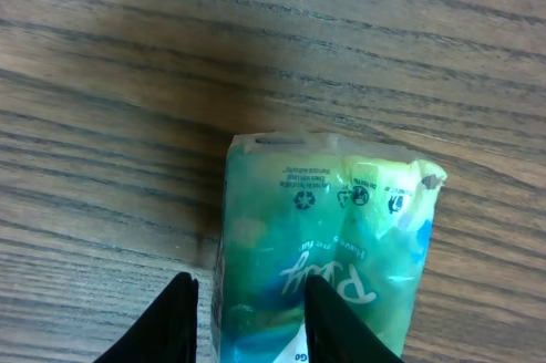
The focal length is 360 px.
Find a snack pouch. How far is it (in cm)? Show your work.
Pixel: (332, 193)
Opposite edges: (220, 242), (423, 263)
Size in pixels = sqrt((423 - 220)^2 + (263 - 242)^2) = 204 px
Physical size: about 4.9 cm
Depth = focal length * physical size / size in pixels = 360 * 4.9 / 204 = 8.6 cm
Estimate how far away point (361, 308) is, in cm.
8.7
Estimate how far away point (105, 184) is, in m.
0.099
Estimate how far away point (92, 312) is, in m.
0.109
